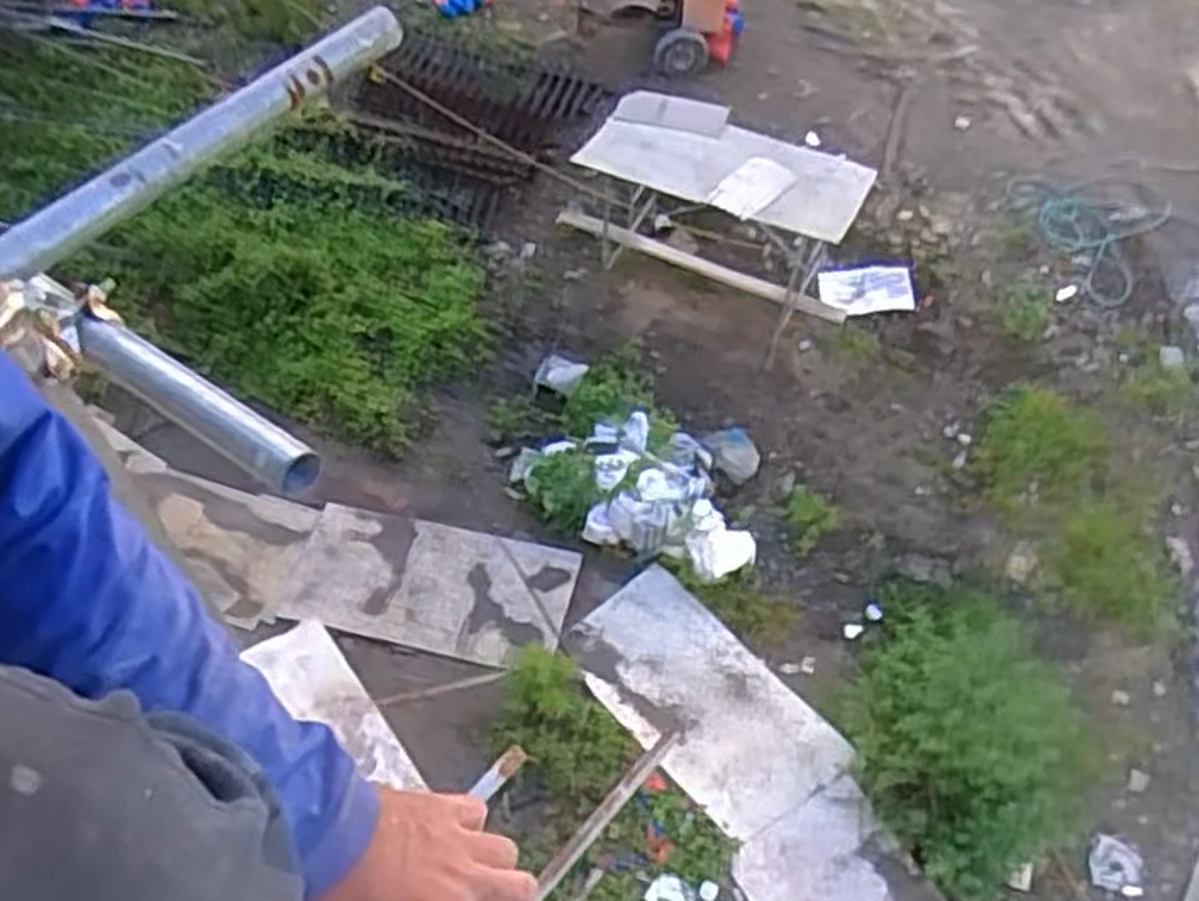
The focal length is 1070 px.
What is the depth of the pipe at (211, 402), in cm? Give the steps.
Edges: (78, 326), (313, 483)
Actual span: about 26.2 cm
Apparent span = sqrt((313 - 78)^2 + (483 - 326)^2) = 283 px
Depth = focal length * actual span / apparent span = 1070 * 26.2 / 283 = 99.1 cm
